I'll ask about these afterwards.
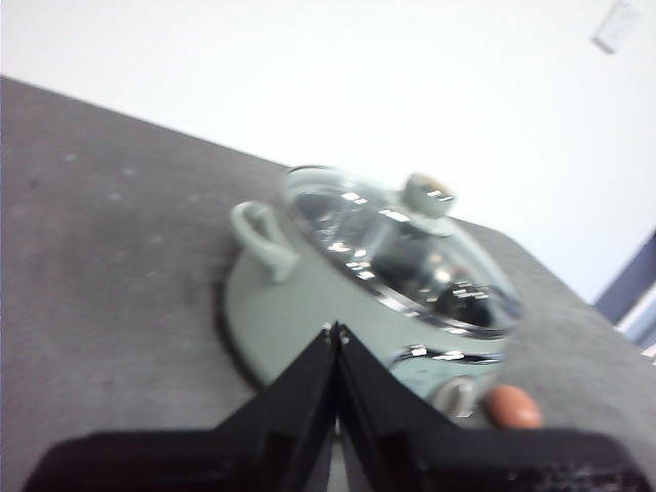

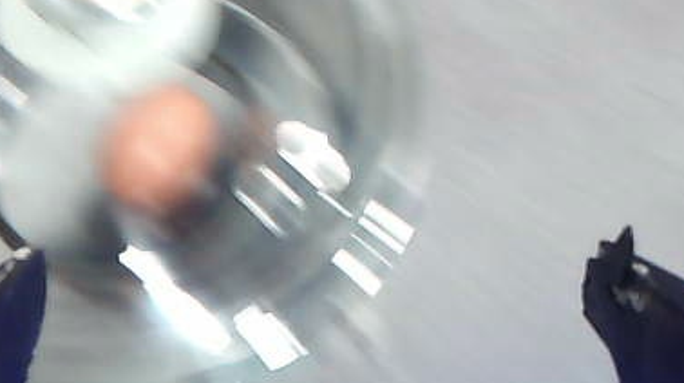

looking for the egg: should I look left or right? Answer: Left.
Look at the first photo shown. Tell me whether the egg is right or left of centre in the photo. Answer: Right.
